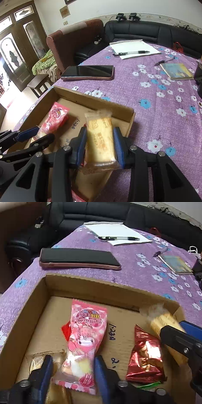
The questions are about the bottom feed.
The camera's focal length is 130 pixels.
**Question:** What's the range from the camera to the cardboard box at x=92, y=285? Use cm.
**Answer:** roughly 17.2 cm

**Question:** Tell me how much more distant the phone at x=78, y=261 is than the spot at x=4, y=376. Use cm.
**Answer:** roughly 14.9 cm

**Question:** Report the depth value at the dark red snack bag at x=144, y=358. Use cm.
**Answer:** roughly 12.9 cm

